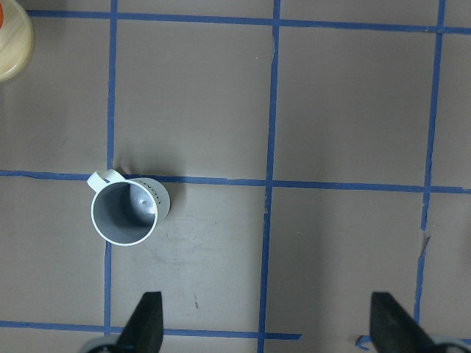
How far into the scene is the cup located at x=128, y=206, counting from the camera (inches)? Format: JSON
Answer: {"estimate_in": 20.7}
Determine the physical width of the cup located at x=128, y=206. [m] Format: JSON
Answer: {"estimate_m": 0.112}
